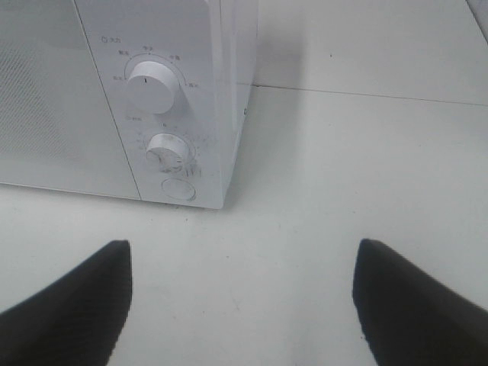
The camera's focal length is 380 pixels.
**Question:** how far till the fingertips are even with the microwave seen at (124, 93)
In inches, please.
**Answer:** 8.4 inches from the fingertips.

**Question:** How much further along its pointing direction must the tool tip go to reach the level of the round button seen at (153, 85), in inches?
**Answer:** 7.3 inches along the approach axis.

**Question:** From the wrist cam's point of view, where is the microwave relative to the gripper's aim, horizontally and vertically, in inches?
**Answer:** 3.6 inches left and 0.7 inches up should do it.

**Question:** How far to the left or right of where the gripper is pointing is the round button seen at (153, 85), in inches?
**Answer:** About 2.5 inches left, I think.

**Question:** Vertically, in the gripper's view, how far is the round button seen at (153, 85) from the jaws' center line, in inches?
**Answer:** Estimate: 1.1 inches up.

